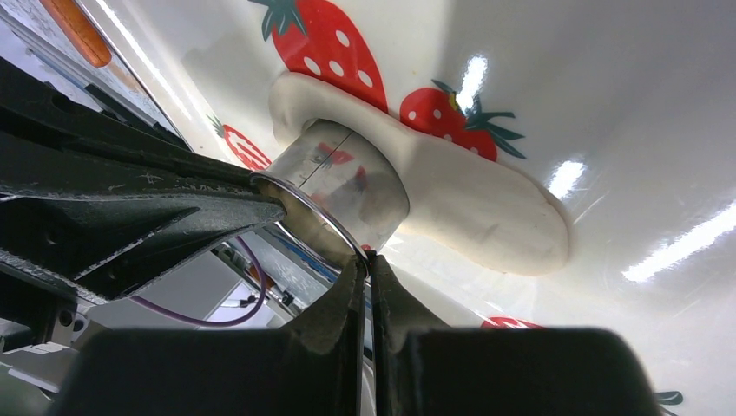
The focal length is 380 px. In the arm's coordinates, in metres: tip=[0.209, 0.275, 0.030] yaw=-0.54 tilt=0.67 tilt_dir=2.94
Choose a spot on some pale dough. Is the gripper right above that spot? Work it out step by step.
Pale dough: pixel (482, 210)
Going straight down, the gripper lands at: (401, 217)
Error right in the image ≈ 0.027 m
Error up in the image ≈ 0.033 m
Image right, in the arm's axes = (cos(yaw), sin(yaw)) = (cos(-0.54), sin(-0.54)) = (0.858, -0.514)
Image up, in the arm's axes = (-sin(yaw), cos(yaw)) = (0.514, 0.858)
Move = error right × image right + error up × image up = 0.027 × (0.858, -0.514) + 0.033 × (0.514, 0.858) = (0.040, 0.014) m
New position = tip + move = (0.209, 0.275) + (0.040, 0.014) = (0.249, 0.289) m
Distance to move = √(0.040² + 0.014²) = 0.042 m
Lined up (within 0.02 m)? 0.042 ≥ 0.02, so no
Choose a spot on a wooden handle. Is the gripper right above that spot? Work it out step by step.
Wooden handle: pixel (82, 35)
Going straight down, the gripper lands at: (401, 217)
Error right in the image ≈ -0.250 m
Error up in the image ≈ -0.018 m, ignoring height (the point only appears above the landing spot because of the viewpoint)
Image right, in the arm's axes = (cos(yaw), sin(yaw)) = (cos(-0.54), sin(-0.54)) = (0.858, -0.514)
Image up, in the arm's axes = (-sin(yaw), cos(yaw)) = (0.514, 0.858)
Move = error right × image right + error up × image up = -0.250 × (0.858, -0.514) + (-0.018) × (0.514, 0.858) = (-0.224, 0.113) m
New position = tip + move = (0.209, 0.275) + (-0.224, 0.113) = (-0.015, 0.388) m
Distance to move = √((-0.224)² + 0.113²) = 0.251 m
Lined up (within 0.02 m)? 0.251 ≥ 0.02, so no
